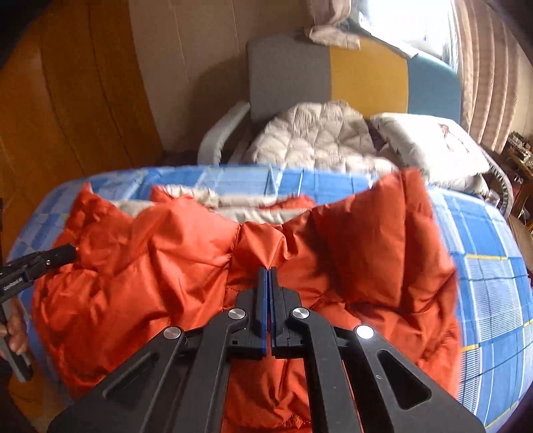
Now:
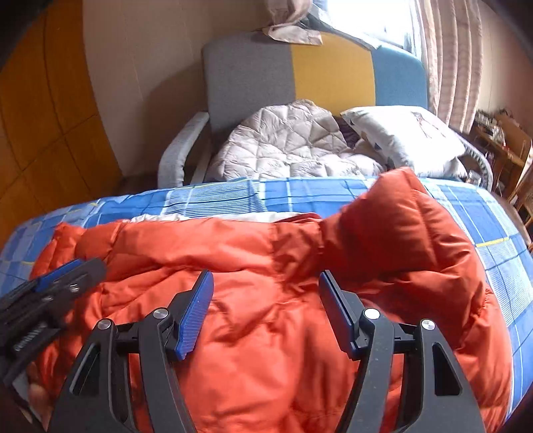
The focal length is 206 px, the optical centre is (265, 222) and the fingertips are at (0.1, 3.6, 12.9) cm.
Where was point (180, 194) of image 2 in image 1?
[212, 173]
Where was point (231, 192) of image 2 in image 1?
[253, 176]
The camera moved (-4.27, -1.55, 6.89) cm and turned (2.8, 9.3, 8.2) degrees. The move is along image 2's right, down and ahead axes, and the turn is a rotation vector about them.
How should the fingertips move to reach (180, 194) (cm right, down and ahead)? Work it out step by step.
Same point in image 1: (212, 173)
Lens distortion: too large to triangulate
Depth by eye: about 32.8 cm
Right of the camera: about -14.5 cm
Down from the camera: about -4.7 cm
Offset = (right, down, depth) - fingertips = (-14.5, -4.7, 32.8) - (0.1, 3.6, 12.9) = (-14.6, -8.3, 19.9) cm
Is that point where the fingertips would close? no
